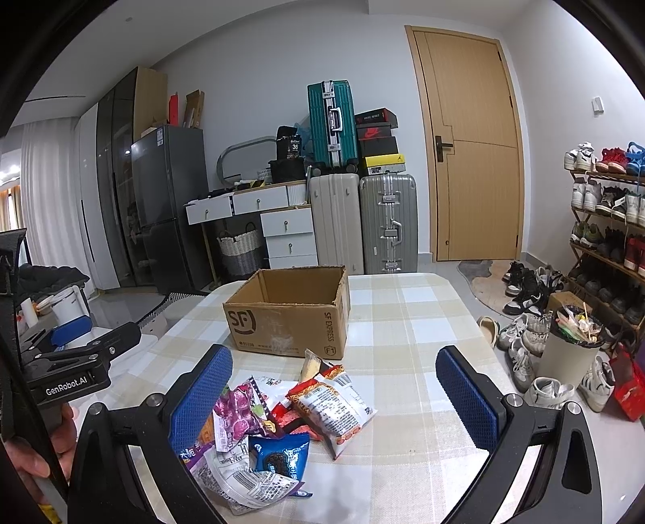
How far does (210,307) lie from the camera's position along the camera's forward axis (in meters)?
0.666

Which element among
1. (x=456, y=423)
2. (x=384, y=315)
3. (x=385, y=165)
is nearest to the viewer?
(x=456, y=423)

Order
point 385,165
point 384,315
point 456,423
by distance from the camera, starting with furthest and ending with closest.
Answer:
point 385,165 → point 384,315 → point 456,423

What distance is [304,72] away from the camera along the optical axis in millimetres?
1676

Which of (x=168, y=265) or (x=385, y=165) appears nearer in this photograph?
(x=385, y=165)

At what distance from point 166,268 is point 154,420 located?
255.5cm

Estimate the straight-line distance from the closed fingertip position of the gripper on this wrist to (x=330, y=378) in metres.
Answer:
0.195

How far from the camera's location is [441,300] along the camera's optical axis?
0.579m

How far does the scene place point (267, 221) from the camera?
1.770m

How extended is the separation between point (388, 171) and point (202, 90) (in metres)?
2.215

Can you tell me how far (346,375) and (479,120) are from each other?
2542 millimetres

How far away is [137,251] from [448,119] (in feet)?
11.342

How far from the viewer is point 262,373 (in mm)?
400

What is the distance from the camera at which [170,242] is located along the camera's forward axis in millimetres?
1898

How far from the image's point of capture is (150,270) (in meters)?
2.167

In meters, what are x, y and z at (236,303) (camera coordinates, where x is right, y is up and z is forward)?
(-0.178, -0.041, 0.419)

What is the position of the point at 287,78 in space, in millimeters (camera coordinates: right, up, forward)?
(-446, 1889, 1713)

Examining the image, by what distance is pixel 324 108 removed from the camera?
142.5 centimetres

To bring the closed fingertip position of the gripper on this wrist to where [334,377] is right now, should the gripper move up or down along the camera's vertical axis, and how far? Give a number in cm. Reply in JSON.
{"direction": "down", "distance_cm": 8.8}

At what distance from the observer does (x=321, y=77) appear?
1.688m

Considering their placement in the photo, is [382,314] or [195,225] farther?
[195,225]

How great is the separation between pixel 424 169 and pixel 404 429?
219.1 cm

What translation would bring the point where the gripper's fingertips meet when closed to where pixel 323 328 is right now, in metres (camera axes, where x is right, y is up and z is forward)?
(-0.021, -0.041, 0.267)

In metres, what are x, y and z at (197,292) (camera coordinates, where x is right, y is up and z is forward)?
(-1.298, -0.115, 2.074)

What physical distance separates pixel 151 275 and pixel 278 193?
5.861 ft

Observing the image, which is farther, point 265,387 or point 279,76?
point 279,76

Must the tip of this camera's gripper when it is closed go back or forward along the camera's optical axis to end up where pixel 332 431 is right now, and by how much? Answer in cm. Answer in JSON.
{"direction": "forward", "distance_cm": 11.6}
